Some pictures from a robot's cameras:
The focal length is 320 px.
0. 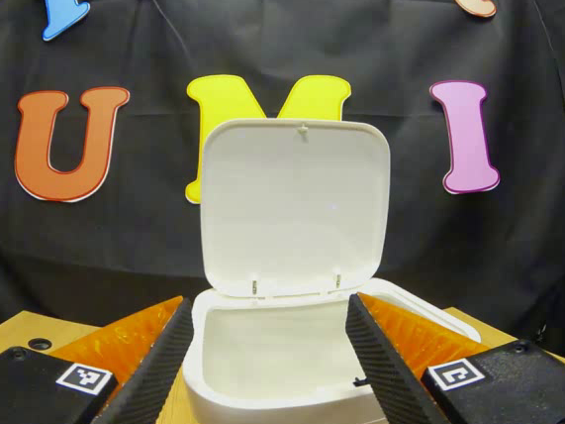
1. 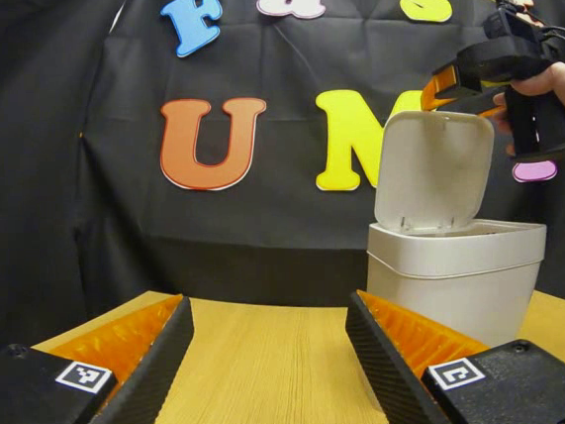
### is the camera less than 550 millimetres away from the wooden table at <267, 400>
Yep

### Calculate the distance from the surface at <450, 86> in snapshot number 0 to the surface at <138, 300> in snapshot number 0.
~861 millimetres

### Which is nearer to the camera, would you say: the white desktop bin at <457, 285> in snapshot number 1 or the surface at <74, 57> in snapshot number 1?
Pretty sure it's the white desktop bin at <457, 285> in snapshot number 1.

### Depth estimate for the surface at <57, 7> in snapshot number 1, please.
Roughly 545 millimetres.

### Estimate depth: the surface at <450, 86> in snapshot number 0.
The surface at <450, 86> in snapshot number 0 sits about 597 millimetres away.

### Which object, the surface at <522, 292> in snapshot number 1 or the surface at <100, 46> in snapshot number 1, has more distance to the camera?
The surface at <100, 46> in snapshot number 1 is further away.

